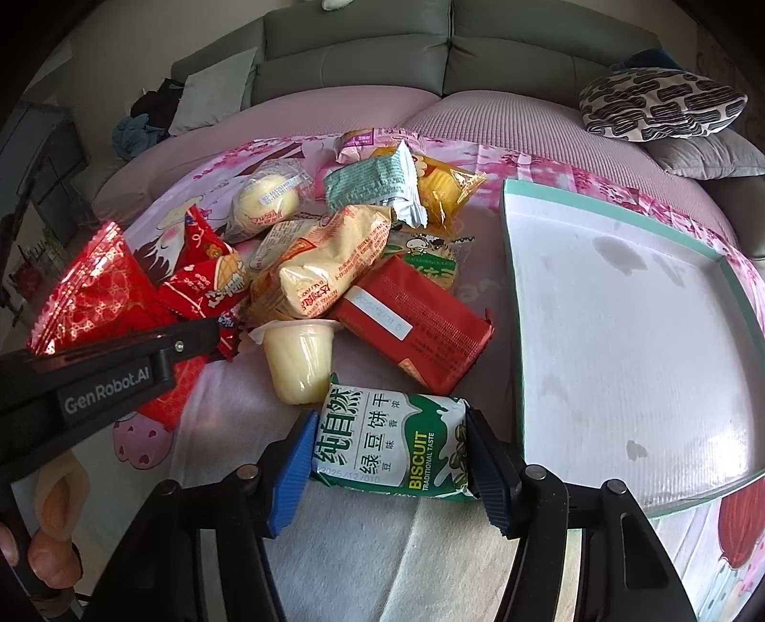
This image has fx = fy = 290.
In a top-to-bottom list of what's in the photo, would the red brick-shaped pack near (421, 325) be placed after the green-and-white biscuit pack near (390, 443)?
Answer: No
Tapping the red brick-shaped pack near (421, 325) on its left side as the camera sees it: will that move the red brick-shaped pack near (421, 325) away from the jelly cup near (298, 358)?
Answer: Yes
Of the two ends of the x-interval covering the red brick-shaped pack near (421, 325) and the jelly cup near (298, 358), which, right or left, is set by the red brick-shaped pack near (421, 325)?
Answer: Right
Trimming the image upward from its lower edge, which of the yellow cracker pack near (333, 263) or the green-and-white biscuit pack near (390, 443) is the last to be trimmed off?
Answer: The yellow cracker pack
